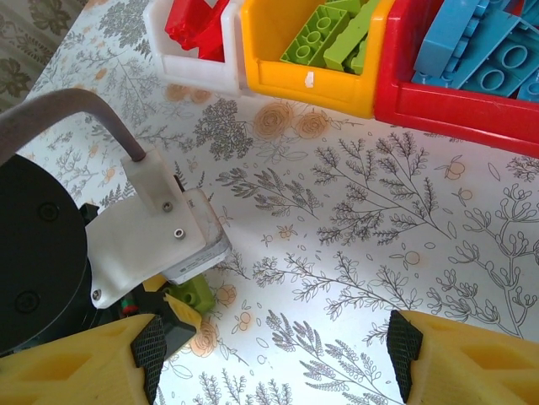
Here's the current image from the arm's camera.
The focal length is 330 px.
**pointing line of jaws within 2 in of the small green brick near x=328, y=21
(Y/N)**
N

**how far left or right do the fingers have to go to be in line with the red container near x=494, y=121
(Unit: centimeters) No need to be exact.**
13 cm right

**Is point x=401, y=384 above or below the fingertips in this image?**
below

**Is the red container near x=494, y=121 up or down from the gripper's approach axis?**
up

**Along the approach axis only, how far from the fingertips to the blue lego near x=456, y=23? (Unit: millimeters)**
154 mm

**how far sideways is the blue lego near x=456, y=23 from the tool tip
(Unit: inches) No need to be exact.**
4 in right

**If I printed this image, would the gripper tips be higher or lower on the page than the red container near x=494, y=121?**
lower

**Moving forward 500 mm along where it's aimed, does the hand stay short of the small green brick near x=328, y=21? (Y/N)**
N

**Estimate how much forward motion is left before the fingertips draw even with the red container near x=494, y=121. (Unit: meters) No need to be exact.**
0.12 m

